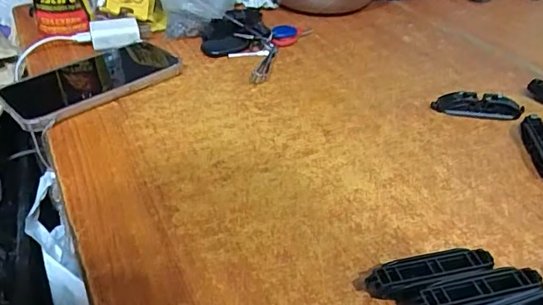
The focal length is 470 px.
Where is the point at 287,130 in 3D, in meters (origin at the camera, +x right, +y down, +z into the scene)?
(0.015, -0.020, 0.419)

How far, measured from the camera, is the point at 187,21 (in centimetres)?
55.7

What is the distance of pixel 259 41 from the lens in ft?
1.787

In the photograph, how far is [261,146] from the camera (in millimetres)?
399

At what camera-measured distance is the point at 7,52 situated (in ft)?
2.124

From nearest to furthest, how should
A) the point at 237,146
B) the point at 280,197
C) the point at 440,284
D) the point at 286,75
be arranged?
the point at 440,284 → the point at 280,197 → the point at 237,146 → the point at 286,75

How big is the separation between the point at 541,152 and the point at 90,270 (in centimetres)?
35.0

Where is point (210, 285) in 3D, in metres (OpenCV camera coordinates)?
(-0.037, 0.081, 0.284)

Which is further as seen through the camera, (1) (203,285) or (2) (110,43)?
(2) (110,43)

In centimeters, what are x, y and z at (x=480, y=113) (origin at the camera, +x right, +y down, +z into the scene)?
(19.5, -3.6, 43.8)

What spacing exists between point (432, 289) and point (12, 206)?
2.598ft

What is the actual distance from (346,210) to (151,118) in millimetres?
201

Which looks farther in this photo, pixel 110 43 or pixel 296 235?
pixel 110 43

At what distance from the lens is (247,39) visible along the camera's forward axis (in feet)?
1.800

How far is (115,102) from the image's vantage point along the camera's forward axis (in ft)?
1.470

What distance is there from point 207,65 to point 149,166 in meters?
0.177

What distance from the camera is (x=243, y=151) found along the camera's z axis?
39.4cm

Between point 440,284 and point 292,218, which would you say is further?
point 292,218

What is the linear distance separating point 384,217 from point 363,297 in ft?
0.239

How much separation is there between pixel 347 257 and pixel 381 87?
9.20 inches

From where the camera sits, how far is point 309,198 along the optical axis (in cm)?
34.9

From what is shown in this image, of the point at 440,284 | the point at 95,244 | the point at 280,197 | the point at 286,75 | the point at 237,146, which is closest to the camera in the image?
the point at 440,284

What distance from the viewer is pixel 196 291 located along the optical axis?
281 mm
